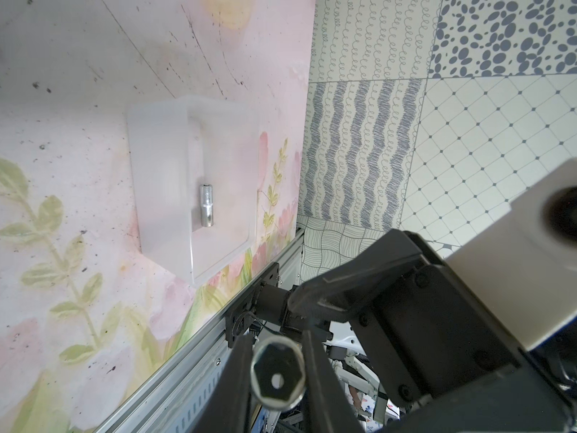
1. How much left-right adjustment before the fingers are lined up with the shiny steel socket at pixel [206, 188]?
8.2 centimeters left
2. In gripper-forward terms, how far away is the shiny steel socket at pixel [206, 188] from the tips?
20.8 centimeters
